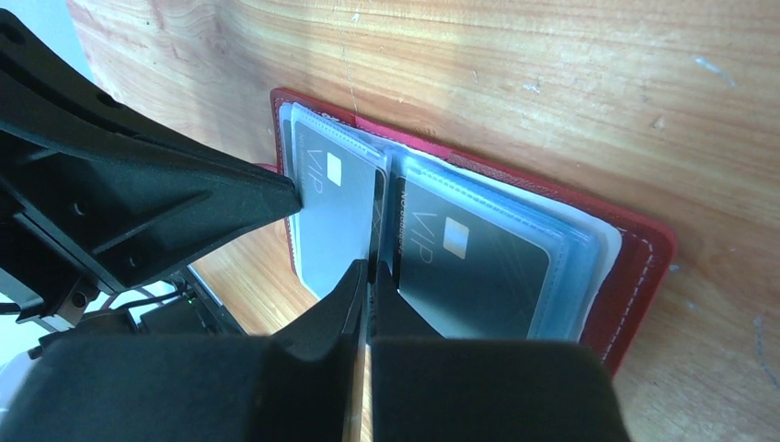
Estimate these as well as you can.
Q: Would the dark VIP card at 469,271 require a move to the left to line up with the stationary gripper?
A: yes
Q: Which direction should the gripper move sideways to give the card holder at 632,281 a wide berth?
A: left
